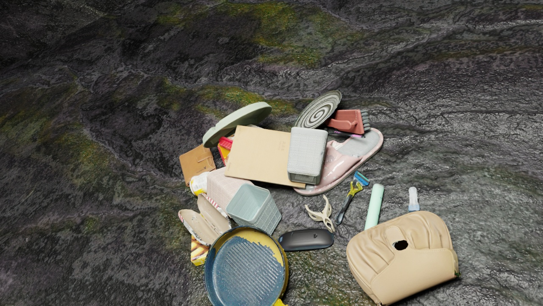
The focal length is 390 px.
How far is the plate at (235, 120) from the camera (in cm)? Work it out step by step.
Edge pixels: (202, 141), (270, 105)
Actual size across the line of sight ≈ 22.5 cm
Size in the image = √((270 - 202)² + (141 - 105)²) = 77 px
Distance = focal length × actual size / size in the image = 390 × 22.5 / 77 = 114.0 cm
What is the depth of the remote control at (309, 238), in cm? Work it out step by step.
Edge pixels: (278, 240), (333, 235)
Actual size across the line of sight ≈ 13.0 cm
Size in the image = √((333 - 278)² + (240 - 235)²) = 55 px
Distance = focal length × actual size / size in the image = 390 × 13.0 / 55 = 92.2 cm
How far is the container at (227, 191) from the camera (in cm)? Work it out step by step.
Edge pixels: (222, 209), (250, 181)
Actual size across the line of sight ≈ 10.6 cm
Size in the image = √((250 - 222)² + (209 - 181)²) = 40 px
Distance = focal length × actual size / size in the image = 390 × 10.6 / 40 = 103.3 cm
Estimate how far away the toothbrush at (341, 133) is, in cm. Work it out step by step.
Edge pixels: (323, 129), (364, 138)
Actual size across the line of sight ≈ 11.2 cm
Size in the image = √((364 - 323)² + (138 - 129)²) = 42 px
Distance = focal length × actual size / size in the image = 390 × 11.2 / 42 = 104.0 cm
